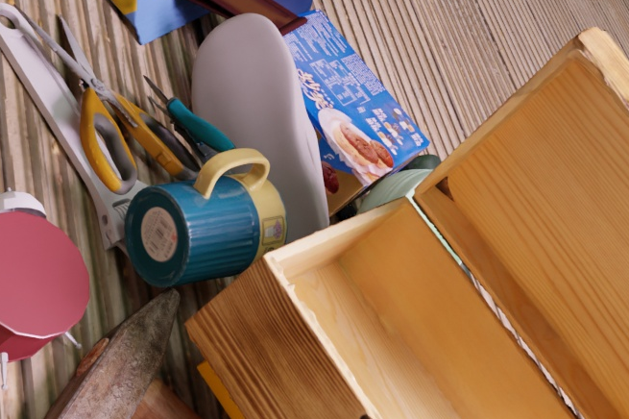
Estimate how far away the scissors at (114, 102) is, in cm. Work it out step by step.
Edges: (24, 14), (183, 180)
Real size parallel to the image plane ≈ 19.8 cm
Apparent size = √((183 - 24)² + (180 - 14)²) = 230 px
Focal length ≈ 880 px
Depth = focal length × real size / apparent size = 880 × 19.8 / 230 = 75.8 cm
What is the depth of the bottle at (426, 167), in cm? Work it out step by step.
Edges: (435, 154), (473, 283)
Real size parallel to the image plane ≈ 15.8 cm
Apparent size = √((473 - 435)² + (283 - 154)²) = 134 px
Depth = focal length × real size / apparent size = 880 × 15.8 / 134 = 103.8 cm
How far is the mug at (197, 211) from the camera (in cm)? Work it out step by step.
Edges: (129, 259), (277, 190)
Real size parallel to the image plane ≈ 12.8 cm
Apparent size = √((277 - 129)² + (259 - 190)²) = 163 px
Depth = focal length × real size / apparent size = 880 × 12.8 / 163 = 69.1 cm
